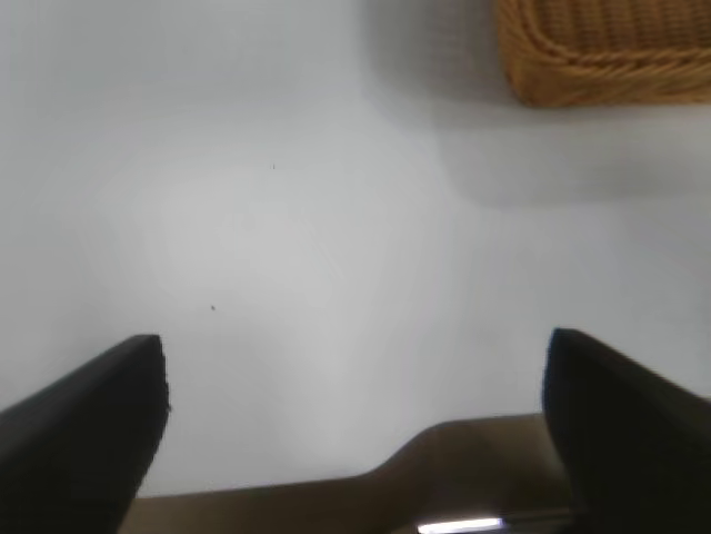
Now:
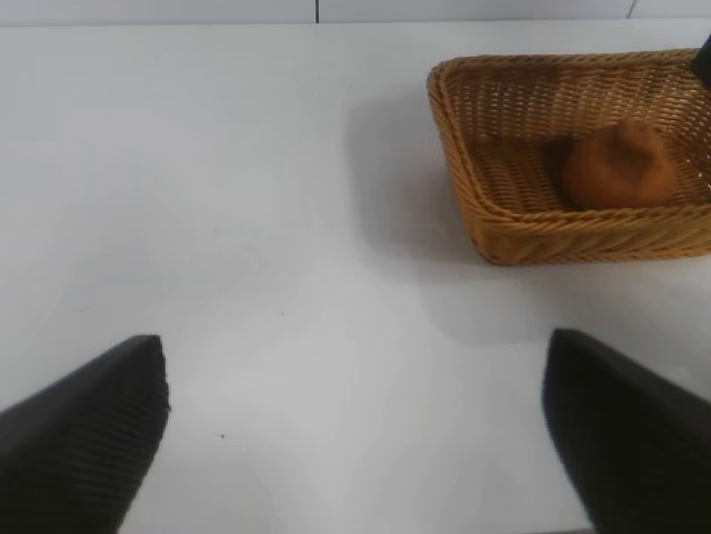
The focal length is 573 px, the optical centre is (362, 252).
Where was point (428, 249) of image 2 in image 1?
[450, 84]
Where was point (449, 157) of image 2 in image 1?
out of view
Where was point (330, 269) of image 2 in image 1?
[332, 108]
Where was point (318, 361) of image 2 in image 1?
[317, 221]
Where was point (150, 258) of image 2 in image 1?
[113, 87]
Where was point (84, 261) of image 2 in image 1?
[33, 89]
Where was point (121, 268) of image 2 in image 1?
[79, 99]
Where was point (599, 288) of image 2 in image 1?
[648, 138]
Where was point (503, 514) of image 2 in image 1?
[512, 391]
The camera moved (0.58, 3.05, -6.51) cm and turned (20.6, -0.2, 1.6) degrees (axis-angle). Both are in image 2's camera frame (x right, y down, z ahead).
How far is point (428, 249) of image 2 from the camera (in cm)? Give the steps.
Match in image 1: (450, 84)
Lens distortion: small
With the camera's turn undone = (450, 84) rotated by (-20.6, 0.2, -1.6) degrees = (447, 292)
Parallax in y = 292 - 249 = 43 px
Pixels from centre = 292 - 252 = 40 px
Depth = (focal length * move down - pixels from centre * move ahead) / parallax = (573 * 3.05 - 40 * (-6.51)) / 43 = (1747.65 - (-260.4)) / 43 = 2008.05 / 43 = 46.7 cm
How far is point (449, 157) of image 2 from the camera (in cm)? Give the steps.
Match in image 1: out of view, so can't triangulate
Estimated depth: about 43.2 cm
